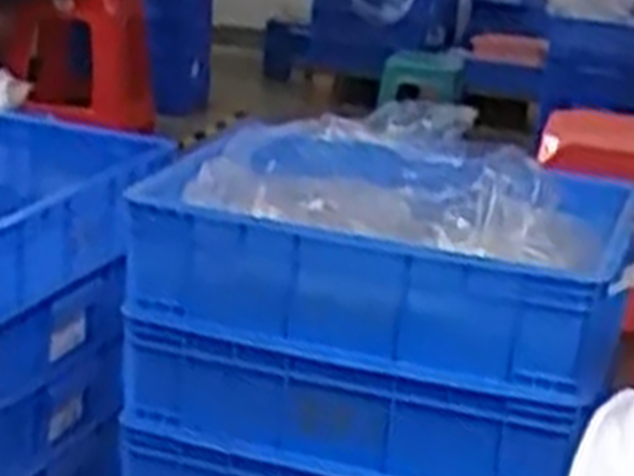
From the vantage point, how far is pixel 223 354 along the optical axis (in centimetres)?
107.4

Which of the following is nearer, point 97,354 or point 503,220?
point 503,220

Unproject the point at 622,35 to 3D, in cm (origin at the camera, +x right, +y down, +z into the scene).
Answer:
(59.8, -39.7, 269.8)

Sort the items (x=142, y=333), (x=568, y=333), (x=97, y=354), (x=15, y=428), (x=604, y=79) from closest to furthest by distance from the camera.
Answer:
(x=568, y=333) < (x=142, y=333) < (x=15, y=428) < (x=97, y=354) < (x=604, y=79)

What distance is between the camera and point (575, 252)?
105.9 centimetres

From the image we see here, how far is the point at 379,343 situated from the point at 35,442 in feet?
1.580

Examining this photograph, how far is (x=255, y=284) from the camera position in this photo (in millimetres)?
1043

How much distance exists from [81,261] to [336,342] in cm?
40.4

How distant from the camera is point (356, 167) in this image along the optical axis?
1.209 meters

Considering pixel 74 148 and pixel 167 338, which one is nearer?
pixel 167 338

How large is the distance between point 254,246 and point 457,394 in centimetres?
18.8

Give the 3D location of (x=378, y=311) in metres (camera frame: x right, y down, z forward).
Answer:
(0.046, 0.055, 1.026)

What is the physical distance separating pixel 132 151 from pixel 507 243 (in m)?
0.546

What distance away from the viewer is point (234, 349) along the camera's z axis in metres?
1.068

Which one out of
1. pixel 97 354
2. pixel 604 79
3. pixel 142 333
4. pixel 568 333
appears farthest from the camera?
pixel 604 79

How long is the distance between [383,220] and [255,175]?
127 millimetres

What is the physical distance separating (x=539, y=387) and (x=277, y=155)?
13.24 inches

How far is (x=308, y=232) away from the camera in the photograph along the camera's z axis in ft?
3.342

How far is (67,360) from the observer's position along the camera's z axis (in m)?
1.413

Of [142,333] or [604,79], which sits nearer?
[142,333]

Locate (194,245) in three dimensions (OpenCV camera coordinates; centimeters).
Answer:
(-9.3, 0.6, 104.8)

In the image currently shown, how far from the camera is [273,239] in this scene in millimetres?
1023

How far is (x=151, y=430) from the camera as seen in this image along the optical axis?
3.629 ft
